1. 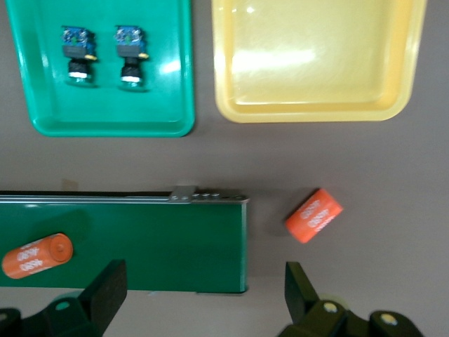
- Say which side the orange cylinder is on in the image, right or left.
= left
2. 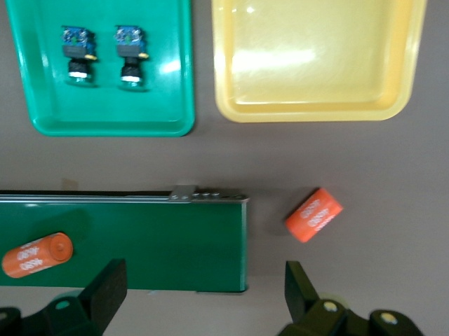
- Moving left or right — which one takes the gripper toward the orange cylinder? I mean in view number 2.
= left
